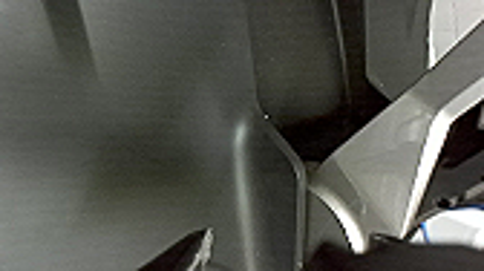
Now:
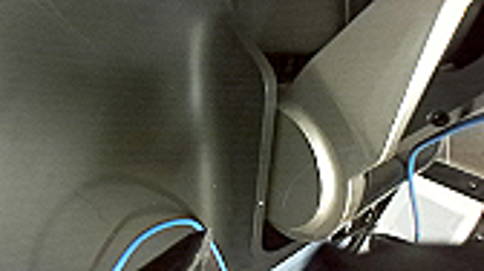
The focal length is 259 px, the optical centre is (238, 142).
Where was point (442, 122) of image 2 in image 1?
[445, 204]
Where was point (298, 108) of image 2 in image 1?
[325, 189]
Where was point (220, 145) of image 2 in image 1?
[260, 219]
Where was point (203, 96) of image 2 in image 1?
[243, 182]
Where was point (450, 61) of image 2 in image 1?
[445, 157]
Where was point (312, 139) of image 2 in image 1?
[341, 215]
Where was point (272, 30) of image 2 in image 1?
[287, 107]
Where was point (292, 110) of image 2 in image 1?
[320, 191]
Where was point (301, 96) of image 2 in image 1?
[326, 180]
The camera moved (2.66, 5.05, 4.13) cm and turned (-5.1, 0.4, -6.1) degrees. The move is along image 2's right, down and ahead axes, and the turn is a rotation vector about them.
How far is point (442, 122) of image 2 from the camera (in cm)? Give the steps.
In image 1: (445, 204)
Lens distortion: small
With the camera's turn undone = (445, 204) rotated by (5.1, -0.4, 6.1) degrees = (432, 201)
Disparity in y = 201 - 122 = 79 px
Pixels from centre = 201 - 142 = 59 px
Depth = (focal length * move down - pixels from centre * move ahead) / disparity = (259 * 5.05 - 59 * 4.13) / 79 = (1307.95 - 243.67) / 79 = 1064.28 / 79 = 13.5 cm
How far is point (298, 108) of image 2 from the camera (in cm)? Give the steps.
In image 1: (325, 189)
Lens distortion: small
With the camera's turn undone = (325, 189) rotated by (5.1, -0.4, 6.1) degrees = (318, 174)
Disparity in y = 174 - 108 = 66 px
Pixels from centre = 174 - 142 = 32 px
Depth = (focal length * move down - pixels from centre * move ahead) / disparity = (259 * 5.05 - 32 * 4.13) / 66 = (1307.95 - 132.16) / 66 = 1175.79 / 66 = 17.8 cm
